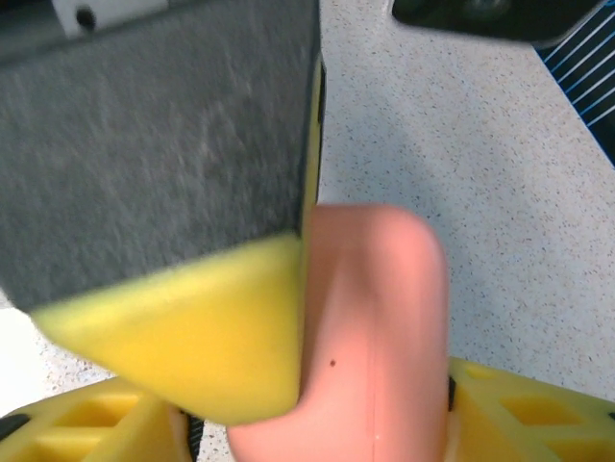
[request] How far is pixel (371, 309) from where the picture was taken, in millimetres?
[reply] Around 70 millimetres.
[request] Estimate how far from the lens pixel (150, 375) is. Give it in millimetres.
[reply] Around 54 millimetres.
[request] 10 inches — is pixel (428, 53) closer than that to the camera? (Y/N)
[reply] N.
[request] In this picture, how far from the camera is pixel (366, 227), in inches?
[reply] Around 2.9 inches.
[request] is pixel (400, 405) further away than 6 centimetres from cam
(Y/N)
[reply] Y.
